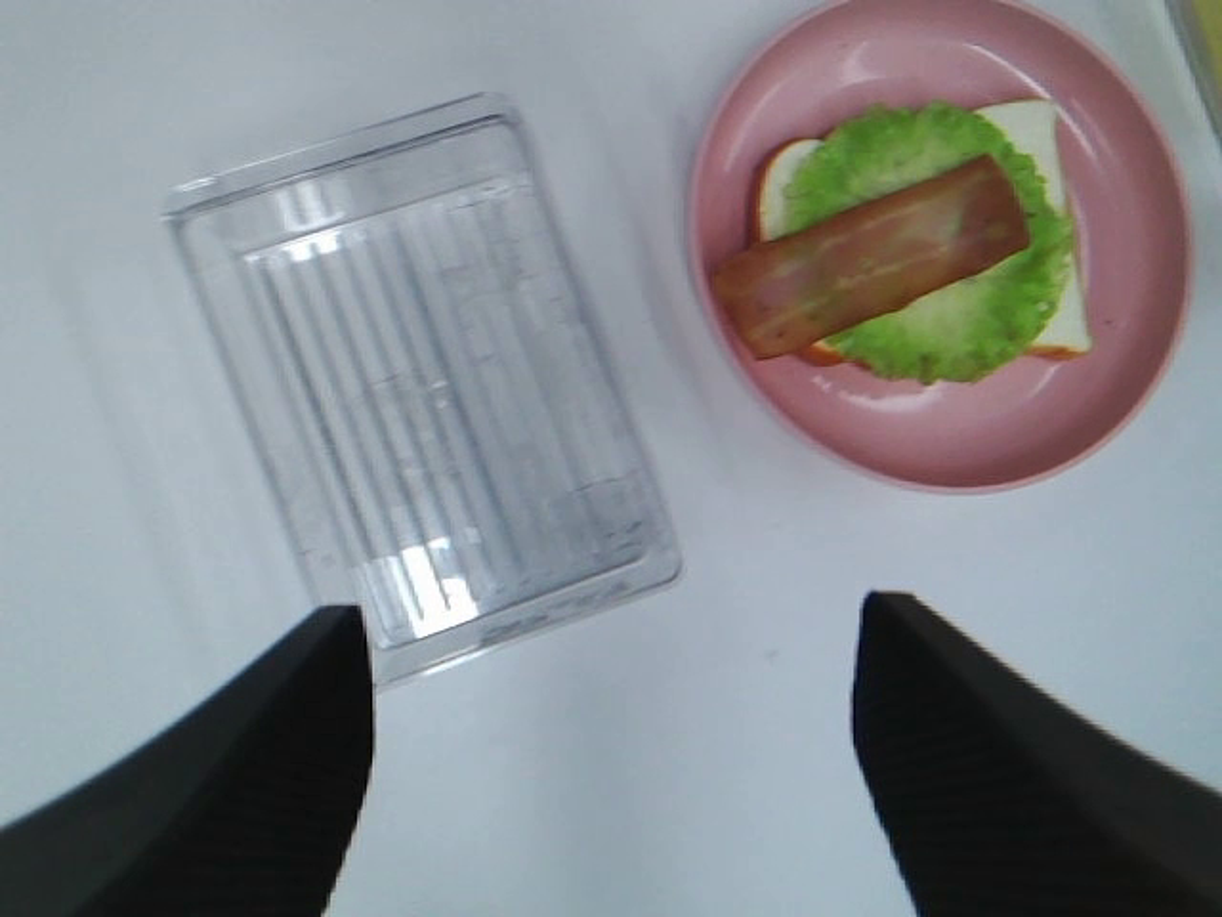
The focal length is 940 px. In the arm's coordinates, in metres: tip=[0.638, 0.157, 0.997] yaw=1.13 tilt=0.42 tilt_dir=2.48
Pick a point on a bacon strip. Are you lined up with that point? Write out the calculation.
Bacon strip: pixel (791, 291)
Going straight down, the gripper lands at: (527, 521)
Offset right in the image ~ 0.101 m
Offset up in the image ~ 0.094 m
Image right, in the arm's axes = (cos(yaw), sin(yaw)) = (cos(1.13), sin(1.13)) = (0.427, 0.904)
Image up, in the arm's axes = (-sin(yaw), cos(yaw)) = (-0.904, 0.427)
Move = offset right * image right + offset up * image up = 0.101 * (0.427, 0.904) + 0.094 * (-0.904, 0.427) = (-0.042, 0.131) m
New position = tip + move = (0.638, 0.157) + (-0.042, 0.131) = (0.596, 0.288) m
Distance to move = sqrt((-0.042)**2 + 0.131**2) = 0.138 m
Lined up (within 0.02 m)? 0.138 >= 0.02, so no
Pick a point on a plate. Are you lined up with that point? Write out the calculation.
Plate: pixel (1012, 428)
Going straight down, the gripper lands at: (527, 521)
Offset right in the image ~ 0.204 m
Offset up in the image ~ 0.042 m
Image right, in the arm's axes = (cos(yaw), sin(yaw)) = (cos(1.13), sin(1.13)) = (0.427, 0.904)
Image up, in the arm's axes = (-sin(yaw), cos(yaw)) = (-0.904, 0.427)
Move = offset right * image right + offset up * image up = 0.204 * (0.427, 0.904) + 0.042 * (-0.904, 0.427) = (0.049, 0.202) m
New position = tip + move = (0.638, 0.157) + (0.049, 0.202) = (0.687, 0.359) m
Distance to move = sqrt(0.049**2 + 0.202**2) = 0.208 m
Lined up (within 0.02 m)? 0.208 >= 0.02, so no
